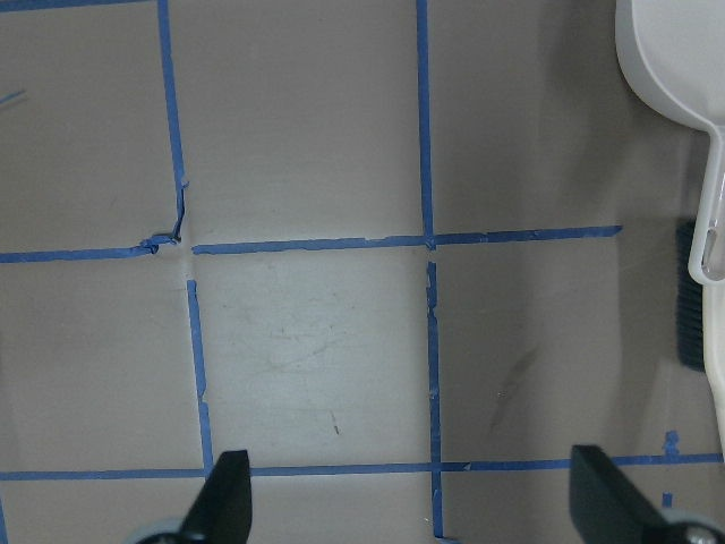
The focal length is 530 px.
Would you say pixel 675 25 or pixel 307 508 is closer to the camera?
pixel 675 25

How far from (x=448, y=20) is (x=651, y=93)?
0.192 meters

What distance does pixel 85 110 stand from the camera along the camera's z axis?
50.5cm

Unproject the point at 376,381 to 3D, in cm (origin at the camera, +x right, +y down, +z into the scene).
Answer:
(1.1, 11.0, 53.7)

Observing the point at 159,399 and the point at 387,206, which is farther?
the point at 159,399

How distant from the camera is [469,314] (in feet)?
1.716

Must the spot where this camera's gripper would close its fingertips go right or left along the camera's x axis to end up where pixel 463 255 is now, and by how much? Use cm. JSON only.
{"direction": "right", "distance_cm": 8.4}

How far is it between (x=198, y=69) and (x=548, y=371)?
0.450 meters

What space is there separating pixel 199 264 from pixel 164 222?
0.174 feet

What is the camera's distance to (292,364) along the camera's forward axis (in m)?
0.538

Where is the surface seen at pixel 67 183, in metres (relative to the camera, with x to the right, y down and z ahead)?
(-0.294, -0.090, 0.516)

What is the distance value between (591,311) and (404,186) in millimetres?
221

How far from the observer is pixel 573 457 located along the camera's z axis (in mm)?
143

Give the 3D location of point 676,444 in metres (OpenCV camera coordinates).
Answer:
(0.319, 0.175, 0.536)

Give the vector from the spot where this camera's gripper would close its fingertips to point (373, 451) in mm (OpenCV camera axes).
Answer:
(-4, 128, 389)

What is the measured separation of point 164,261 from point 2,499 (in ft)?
1.082

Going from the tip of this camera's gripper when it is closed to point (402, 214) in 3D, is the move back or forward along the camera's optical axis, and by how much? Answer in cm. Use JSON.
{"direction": "forward", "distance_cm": 35.0}

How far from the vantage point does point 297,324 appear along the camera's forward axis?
53.1 cm

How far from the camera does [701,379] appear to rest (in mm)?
524

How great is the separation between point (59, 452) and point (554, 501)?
52.8 centimetres

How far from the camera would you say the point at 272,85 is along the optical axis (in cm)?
49.5

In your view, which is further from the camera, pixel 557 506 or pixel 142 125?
pixel 557 506

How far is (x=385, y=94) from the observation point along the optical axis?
0.493 m

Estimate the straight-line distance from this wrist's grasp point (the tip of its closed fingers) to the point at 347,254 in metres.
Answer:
0.367

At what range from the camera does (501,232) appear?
510 mm
